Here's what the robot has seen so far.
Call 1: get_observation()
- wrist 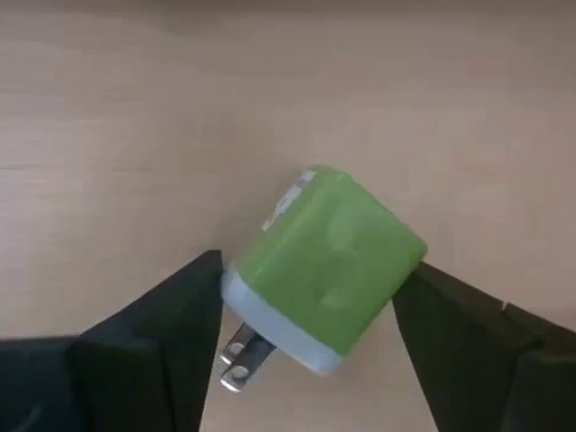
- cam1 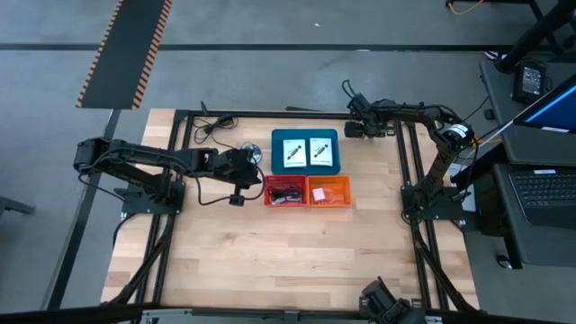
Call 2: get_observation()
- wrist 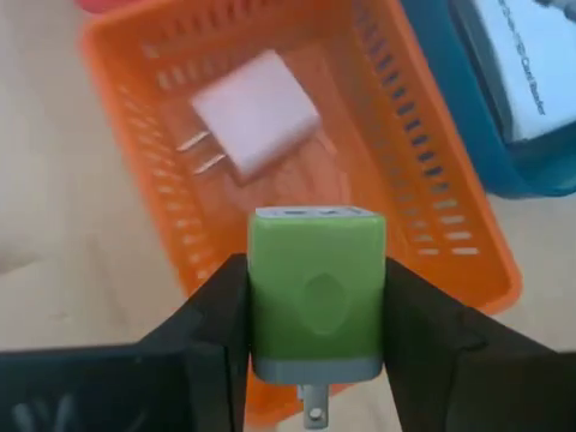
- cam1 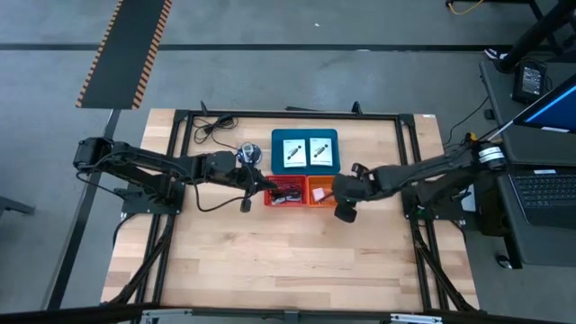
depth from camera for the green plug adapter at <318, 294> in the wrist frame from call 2 about 0.091 m
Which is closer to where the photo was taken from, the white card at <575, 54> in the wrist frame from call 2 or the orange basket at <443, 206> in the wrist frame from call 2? the orange basket
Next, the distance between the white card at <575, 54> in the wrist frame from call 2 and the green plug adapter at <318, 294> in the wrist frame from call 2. about 0.208 m
